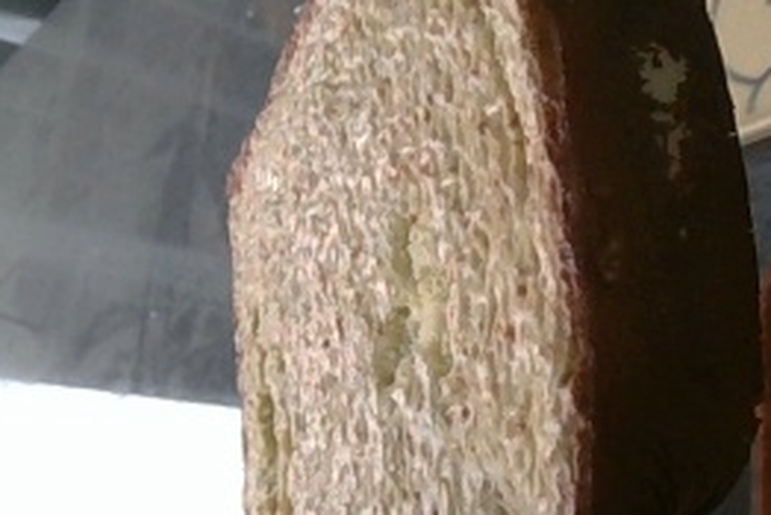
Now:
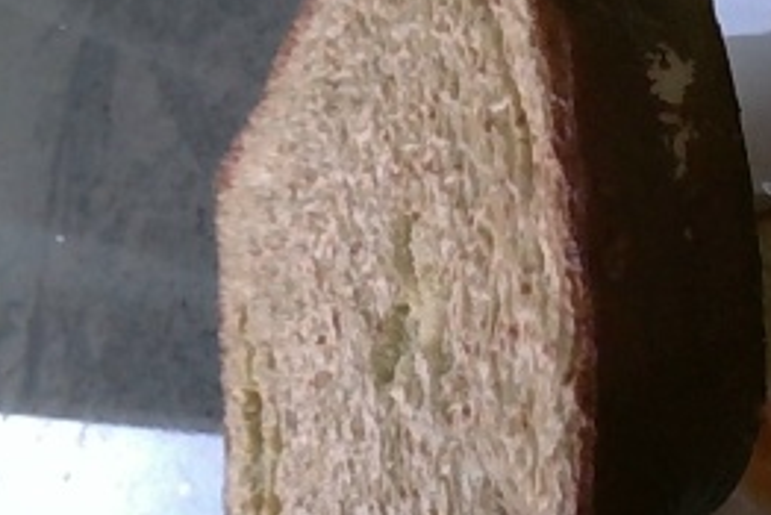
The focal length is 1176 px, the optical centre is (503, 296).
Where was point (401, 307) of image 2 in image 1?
moved
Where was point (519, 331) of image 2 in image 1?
moved
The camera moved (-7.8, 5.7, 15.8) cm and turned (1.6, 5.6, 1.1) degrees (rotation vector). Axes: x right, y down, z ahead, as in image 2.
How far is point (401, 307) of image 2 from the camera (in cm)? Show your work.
In image 1: it moved, so can't triangulate
Depth ≈ 13.3 cm
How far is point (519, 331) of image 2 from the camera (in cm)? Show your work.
In image 1: it moved, so can't triangulate
Depth ≈ 9.9 cm
